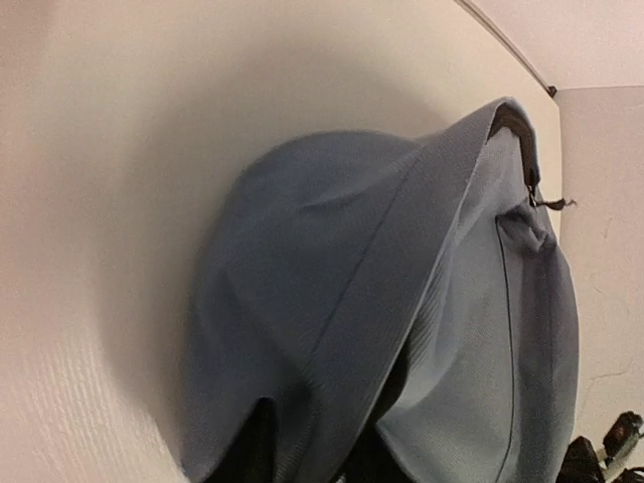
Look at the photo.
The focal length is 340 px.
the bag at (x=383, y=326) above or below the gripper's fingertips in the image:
above
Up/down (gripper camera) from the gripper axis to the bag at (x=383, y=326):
up
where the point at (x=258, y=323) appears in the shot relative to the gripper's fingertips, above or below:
above
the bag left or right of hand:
right
